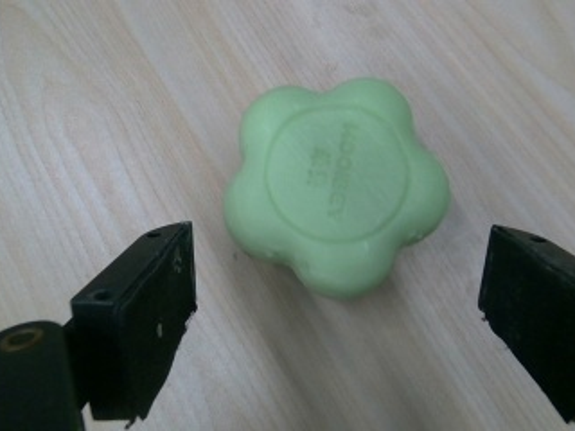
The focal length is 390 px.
- I'd like the distance from the camera to pixel (178, 365).
- Approximately 13.2 centimeters
- Tell me the distance between the camera and pixel (112, 49).
- Approximately 14.7 centimeters
- What is the distance between pixel (105, 131) and pixel (15, 65), measured point to point?
- Approximately 4.4 centimeters
